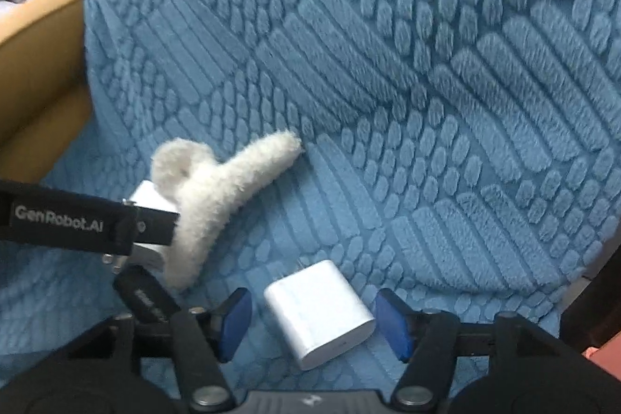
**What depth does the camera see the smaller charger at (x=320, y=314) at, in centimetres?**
16.2 centimetres

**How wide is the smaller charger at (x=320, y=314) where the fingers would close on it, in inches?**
1.7 inches

